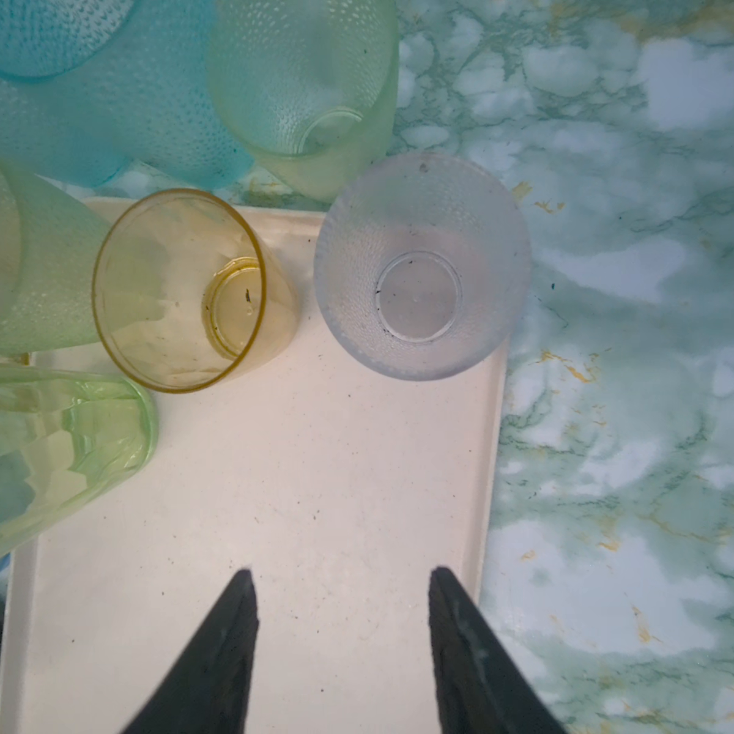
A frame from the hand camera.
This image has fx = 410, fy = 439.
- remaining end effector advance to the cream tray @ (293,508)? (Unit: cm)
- 10.8 cm
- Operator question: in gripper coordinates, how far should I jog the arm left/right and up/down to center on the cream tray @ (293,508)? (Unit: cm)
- 2.3 cm to the left, 8.7 cm down
